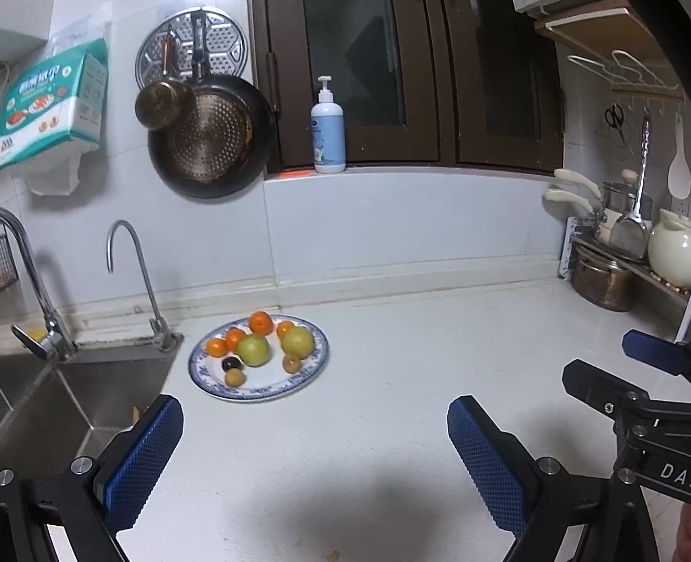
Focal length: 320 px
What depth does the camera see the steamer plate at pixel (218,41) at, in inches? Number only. 16.8
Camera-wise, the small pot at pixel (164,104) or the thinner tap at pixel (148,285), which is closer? small pot
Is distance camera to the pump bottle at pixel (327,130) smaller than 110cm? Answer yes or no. yes
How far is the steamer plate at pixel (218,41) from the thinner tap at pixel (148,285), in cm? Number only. 46.3
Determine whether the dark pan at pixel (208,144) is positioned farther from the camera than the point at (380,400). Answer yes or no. yes
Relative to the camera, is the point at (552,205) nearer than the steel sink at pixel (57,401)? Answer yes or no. no
